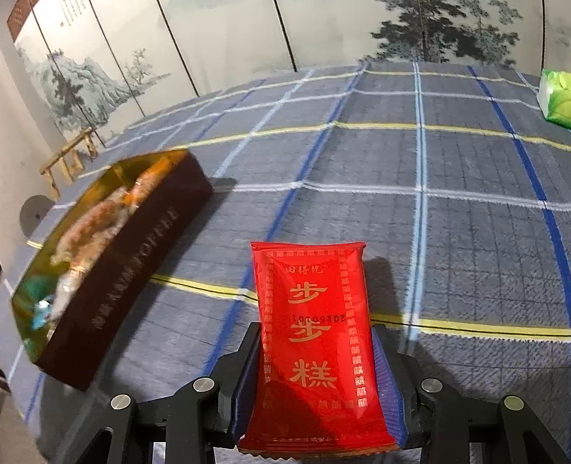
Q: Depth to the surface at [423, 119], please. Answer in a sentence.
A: The distance between the lens and the surface at [423, 119] is 27.4 centimetres.
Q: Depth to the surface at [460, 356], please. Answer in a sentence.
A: The distance between the lens and the surface at [460, 356] is 11.2 centimetres.
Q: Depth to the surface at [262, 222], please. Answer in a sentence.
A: The distance between the lens and the surface at [262, 222] is 22.6 centimetres.
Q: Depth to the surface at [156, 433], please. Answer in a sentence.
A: The distance between the lens and the surface at [156, 433] is 6.1 centimetres.
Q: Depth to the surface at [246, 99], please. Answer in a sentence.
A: The distance between the lens and the surface at [246, 99] is 48.3 centimetres.
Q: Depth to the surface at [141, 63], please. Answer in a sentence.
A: The distance between the lens and the surface at [141, 63] is 115.7 centimetres.
